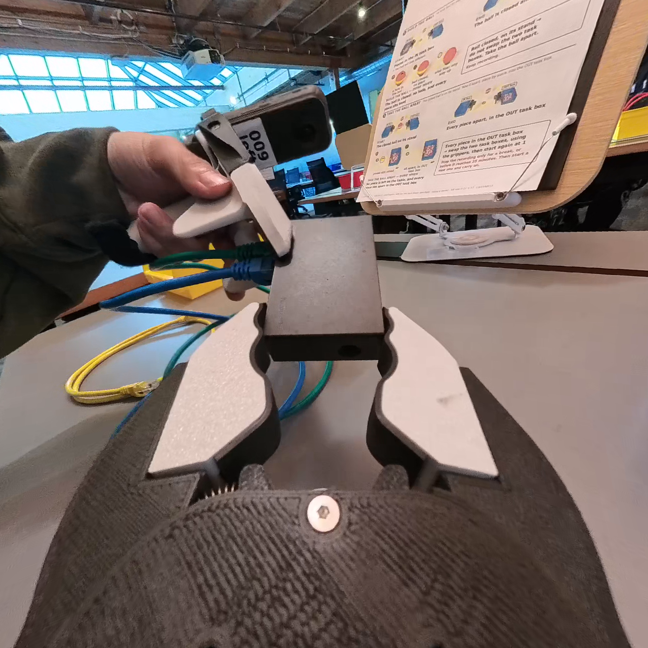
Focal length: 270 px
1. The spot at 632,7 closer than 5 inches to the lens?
no
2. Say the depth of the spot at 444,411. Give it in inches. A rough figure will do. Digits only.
3
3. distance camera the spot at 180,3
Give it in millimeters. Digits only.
3921
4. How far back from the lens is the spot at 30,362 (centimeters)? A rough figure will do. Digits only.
45
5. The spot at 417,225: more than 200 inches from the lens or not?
no
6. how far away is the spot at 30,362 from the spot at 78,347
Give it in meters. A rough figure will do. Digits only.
0.07
